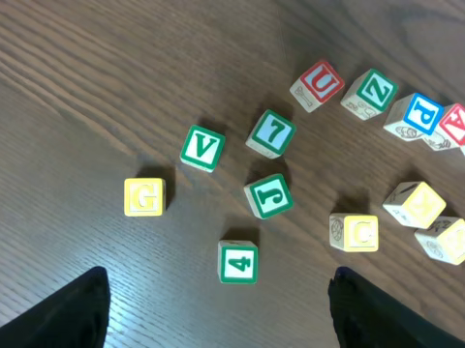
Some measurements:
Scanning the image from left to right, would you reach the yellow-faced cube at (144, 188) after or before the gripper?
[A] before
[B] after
[A]

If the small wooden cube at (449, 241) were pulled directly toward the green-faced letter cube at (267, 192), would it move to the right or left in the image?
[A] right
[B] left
[B]

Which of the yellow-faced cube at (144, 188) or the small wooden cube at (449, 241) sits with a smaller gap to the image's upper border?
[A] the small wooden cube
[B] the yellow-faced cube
[B]

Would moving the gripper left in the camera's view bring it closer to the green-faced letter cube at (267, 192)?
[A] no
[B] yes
[A]

